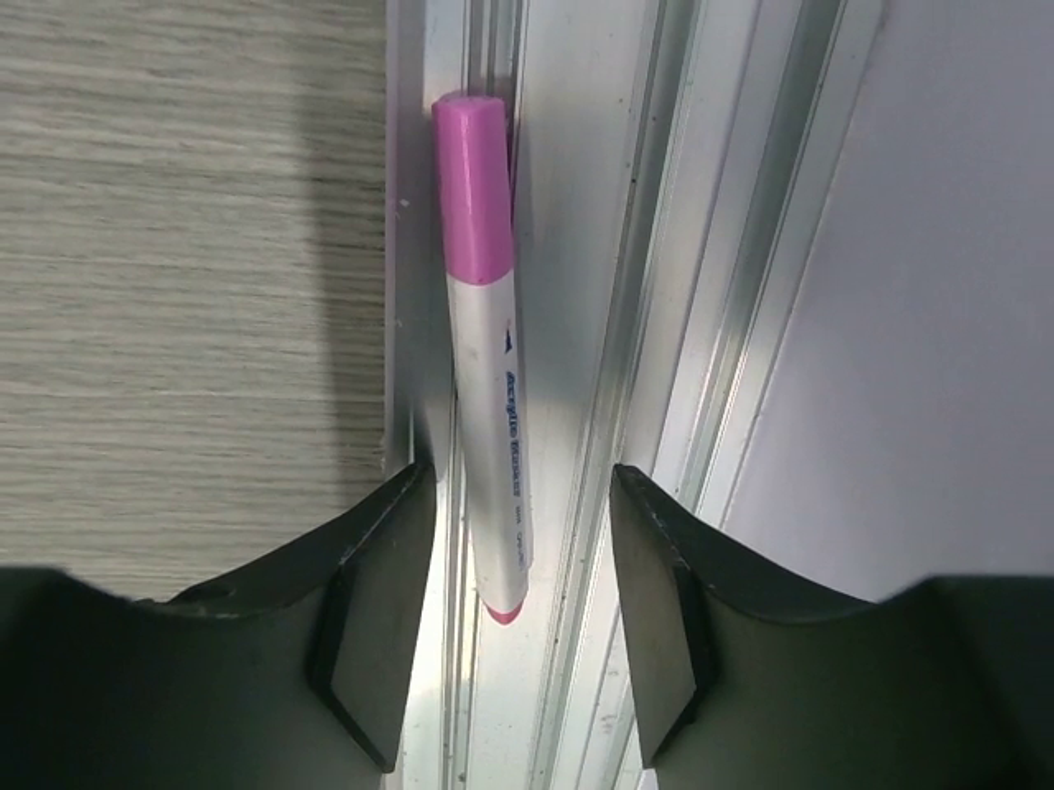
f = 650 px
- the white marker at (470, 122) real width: 1.3 cm
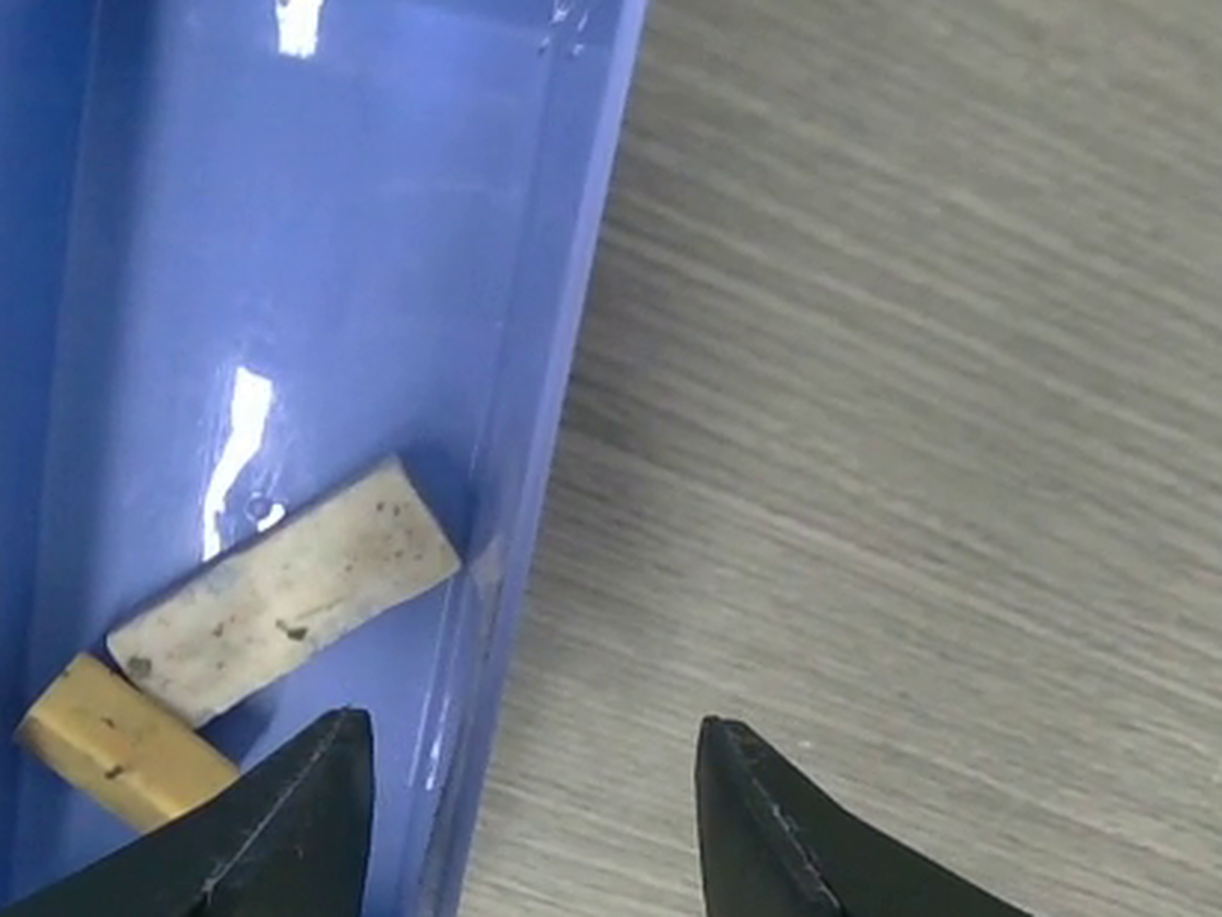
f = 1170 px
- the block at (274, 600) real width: 2.0 cm
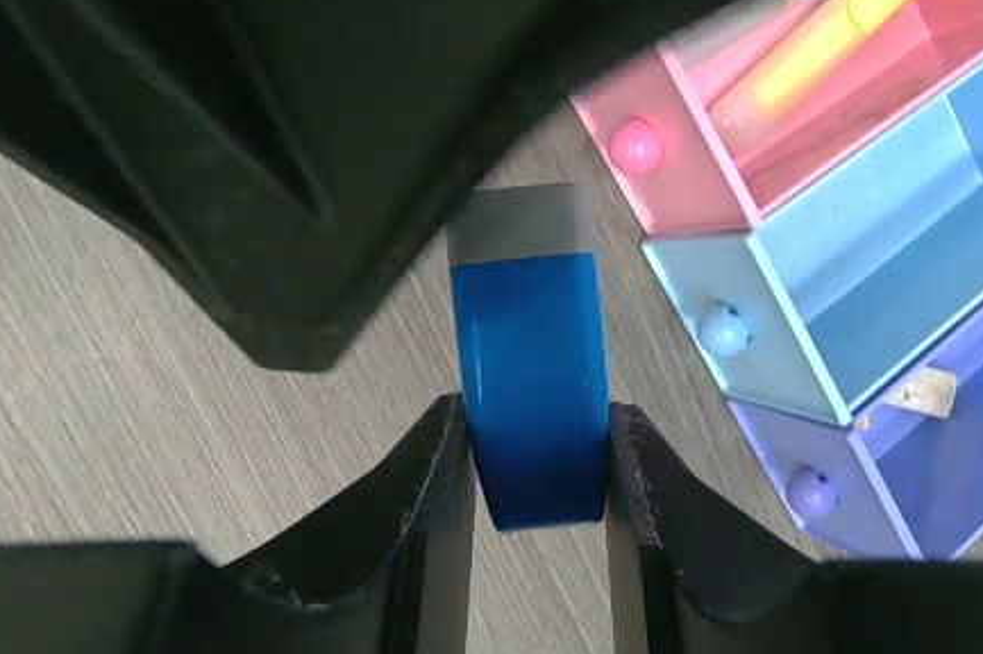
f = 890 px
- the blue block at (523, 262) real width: 2.0 cm
